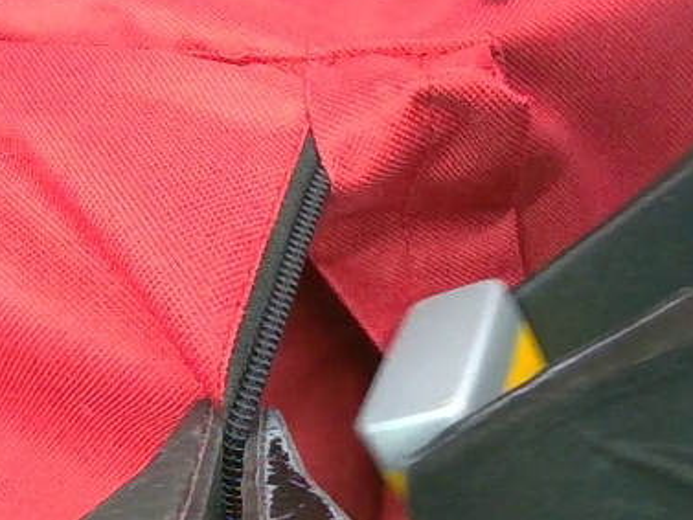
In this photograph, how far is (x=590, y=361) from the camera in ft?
0.38

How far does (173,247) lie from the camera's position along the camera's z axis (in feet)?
0.50

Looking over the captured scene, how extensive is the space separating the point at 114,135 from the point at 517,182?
9.6 centimetres

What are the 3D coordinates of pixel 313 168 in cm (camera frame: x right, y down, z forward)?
(-0.7, -1.8, 15.8)

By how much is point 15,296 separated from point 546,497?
0.11 metres

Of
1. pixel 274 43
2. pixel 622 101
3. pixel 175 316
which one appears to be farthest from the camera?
pixel 622 101

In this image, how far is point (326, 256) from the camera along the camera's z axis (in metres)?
0.17

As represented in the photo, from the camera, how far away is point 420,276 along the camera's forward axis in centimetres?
19.0

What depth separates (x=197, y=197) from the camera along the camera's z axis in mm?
156

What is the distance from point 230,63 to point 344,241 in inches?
1.82

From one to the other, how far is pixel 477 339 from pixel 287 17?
0.09 meters

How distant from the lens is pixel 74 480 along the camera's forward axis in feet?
0.57

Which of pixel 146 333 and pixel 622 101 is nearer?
pixel 146 333

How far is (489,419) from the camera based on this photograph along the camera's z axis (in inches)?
4.82

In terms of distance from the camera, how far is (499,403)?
4.89 inches

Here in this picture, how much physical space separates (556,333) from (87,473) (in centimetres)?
10.6

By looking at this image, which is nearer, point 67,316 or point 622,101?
point 67,316

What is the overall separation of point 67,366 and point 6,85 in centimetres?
6.2

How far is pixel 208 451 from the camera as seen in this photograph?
113mm

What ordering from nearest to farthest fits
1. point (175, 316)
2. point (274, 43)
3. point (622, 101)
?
point (175, 316), point (274, 43), point (622, 101)

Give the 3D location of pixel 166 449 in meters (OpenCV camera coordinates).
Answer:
(-0.026, 0.028, 0.113)

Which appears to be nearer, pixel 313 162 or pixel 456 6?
pixel 313 162

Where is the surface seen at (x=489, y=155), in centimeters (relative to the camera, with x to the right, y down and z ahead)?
(3.2, -2.4, 18.4)
